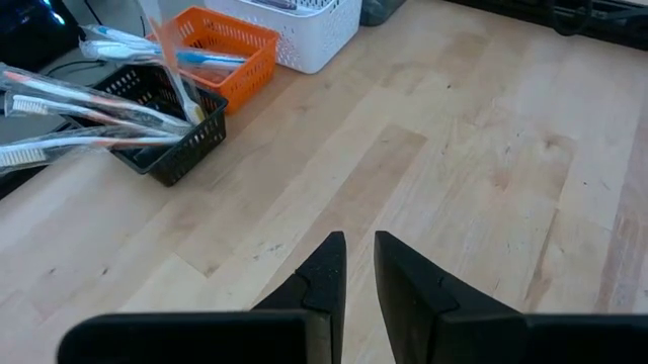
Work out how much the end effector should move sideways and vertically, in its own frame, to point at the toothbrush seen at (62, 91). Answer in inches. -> Left by 11.4 in / up by 1.3 in
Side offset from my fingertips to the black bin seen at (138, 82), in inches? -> Left by 9.5 in
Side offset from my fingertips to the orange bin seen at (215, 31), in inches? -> Left by 6.5 in
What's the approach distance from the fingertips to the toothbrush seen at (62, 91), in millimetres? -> 256 mm
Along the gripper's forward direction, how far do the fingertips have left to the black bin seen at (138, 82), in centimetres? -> 31.9 cm
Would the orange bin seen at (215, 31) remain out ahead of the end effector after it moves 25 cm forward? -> Yep
